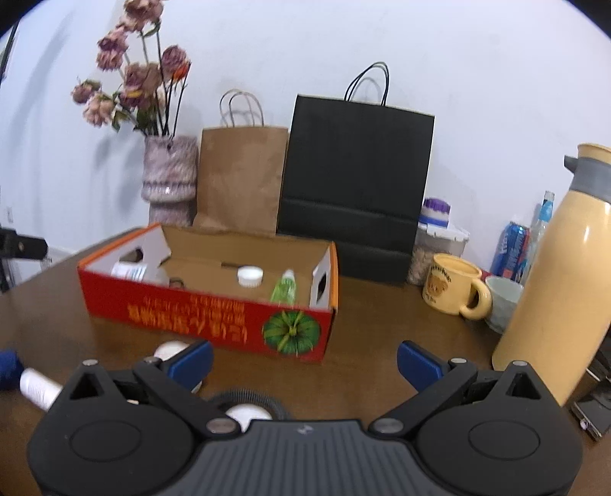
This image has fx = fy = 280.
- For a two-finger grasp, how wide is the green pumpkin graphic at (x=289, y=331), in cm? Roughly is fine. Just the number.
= 6
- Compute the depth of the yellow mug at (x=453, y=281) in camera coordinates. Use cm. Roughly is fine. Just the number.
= 41
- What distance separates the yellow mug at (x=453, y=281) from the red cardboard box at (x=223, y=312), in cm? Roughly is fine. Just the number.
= 35
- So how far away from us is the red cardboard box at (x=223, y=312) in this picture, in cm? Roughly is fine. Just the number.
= 27
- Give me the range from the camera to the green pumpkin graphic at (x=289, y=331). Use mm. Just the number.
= 275
